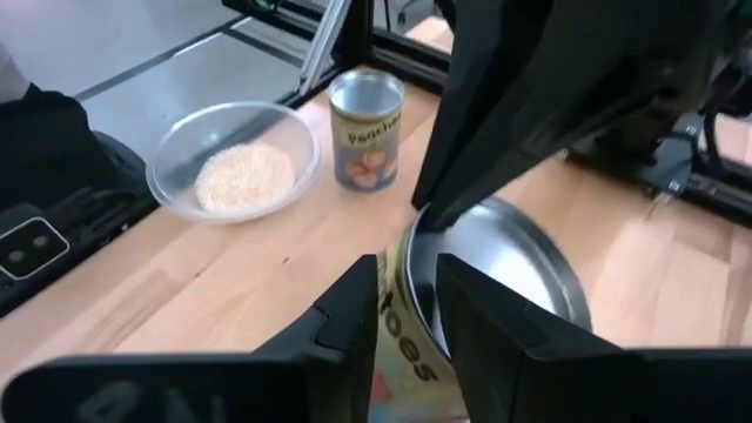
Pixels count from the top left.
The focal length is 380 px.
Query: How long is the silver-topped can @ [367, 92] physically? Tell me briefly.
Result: Roughly 0.114 metres.
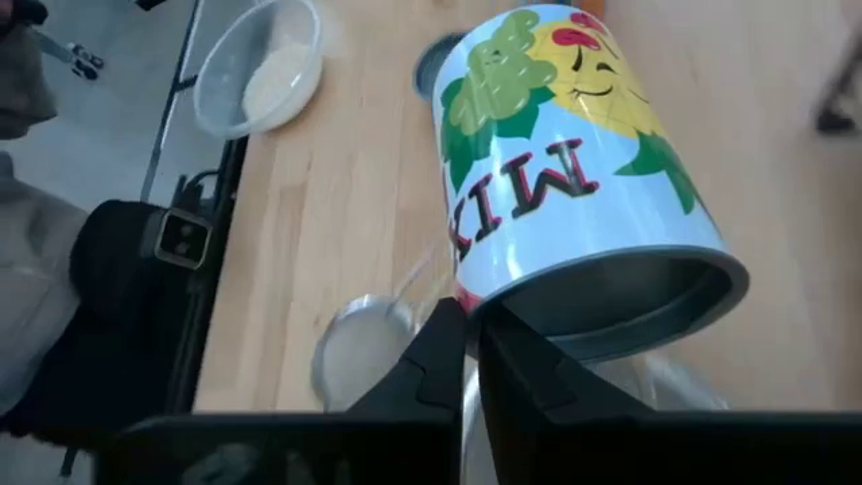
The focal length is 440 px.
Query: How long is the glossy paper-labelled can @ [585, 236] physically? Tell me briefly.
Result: Roughly 0.100 metres.
